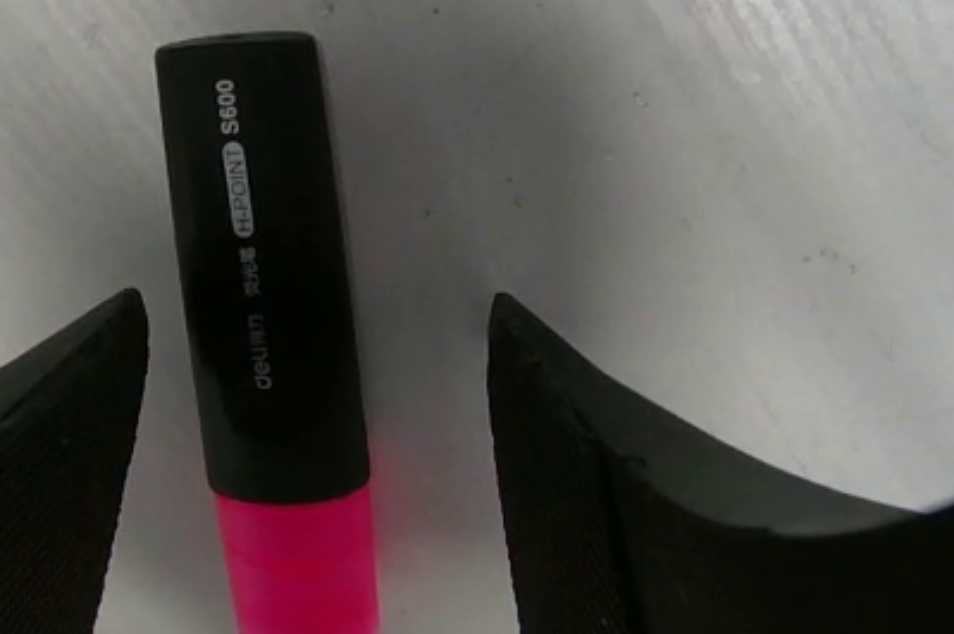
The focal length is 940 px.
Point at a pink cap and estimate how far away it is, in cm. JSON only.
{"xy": [299, 575], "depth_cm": 15.3}
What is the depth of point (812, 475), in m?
0.149
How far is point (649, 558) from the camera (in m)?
0.068
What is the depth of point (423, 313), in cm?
15.0
